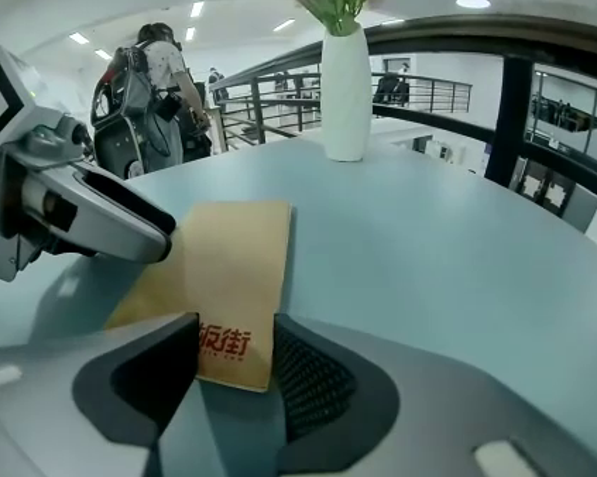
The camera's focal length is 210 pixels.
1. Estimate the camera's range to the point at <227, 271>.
5.9 inches
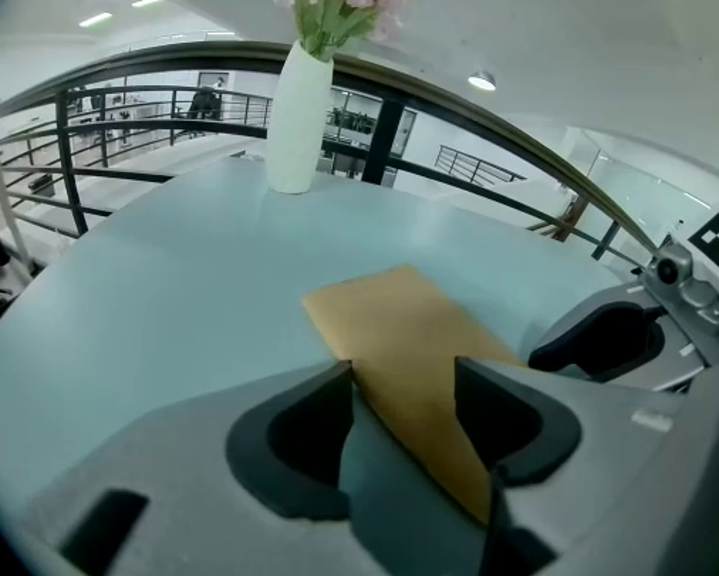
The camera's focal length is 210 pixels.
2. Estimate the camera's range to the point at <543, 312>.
8.1 inches
